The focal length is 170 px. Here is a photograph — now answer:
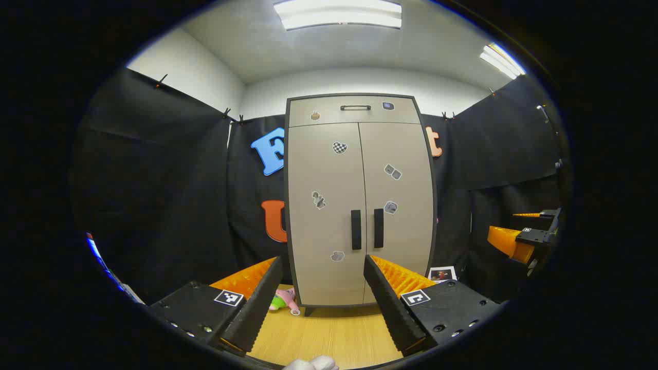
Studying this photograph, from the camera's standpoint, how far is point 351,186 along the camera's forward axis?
518 mm

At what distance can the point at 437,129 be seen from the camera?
893mm

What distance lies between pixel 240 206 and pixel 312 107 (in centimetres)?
84.3

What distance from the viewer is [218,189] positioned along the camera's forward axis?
0.882 metres

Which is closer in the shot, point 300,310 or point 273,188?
point 300,310

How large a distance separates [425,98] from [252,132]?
1712mm

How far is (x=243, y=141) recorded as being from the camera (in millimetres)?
1026

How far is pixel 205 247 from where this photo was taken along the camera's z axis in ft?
2.280

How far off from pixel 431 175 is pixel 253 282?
1.971 ft

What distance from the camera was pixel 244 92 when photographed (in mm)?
1521

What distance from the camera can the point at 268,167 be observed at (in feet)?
3.305

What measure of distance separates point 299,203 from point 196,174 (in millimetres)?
673

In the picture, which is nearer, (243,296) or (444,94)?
(243,296)

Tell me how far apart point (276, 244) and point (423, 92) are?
2.127 meters

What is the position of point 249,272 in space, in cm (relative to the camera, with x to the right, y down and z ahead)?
(-6.2, 7.9, 10.6)

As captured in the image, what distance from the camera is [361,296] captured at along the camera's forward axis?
1.642 ft

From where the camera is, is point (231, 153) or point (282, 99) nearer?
point (231, 153)

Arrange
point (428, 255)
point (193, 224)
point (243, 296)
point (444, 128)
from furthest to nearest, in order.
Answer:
point (444, 128), point (193, 224), point (428, 255), point (243, 296)

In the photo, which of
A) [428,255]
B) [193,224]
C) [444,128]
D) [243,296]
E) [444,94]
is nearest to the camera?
[243,296]

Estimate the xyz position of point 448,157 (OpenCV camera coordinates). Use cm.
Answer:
(82.0, -22.7, 86.8)

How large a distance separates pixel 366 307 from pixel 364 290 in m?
0.164

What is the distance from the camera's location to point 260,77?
4.838ft

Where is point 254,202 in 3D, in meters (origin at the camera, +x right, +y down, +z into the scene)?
(-0.476, 0.112, 1.003)
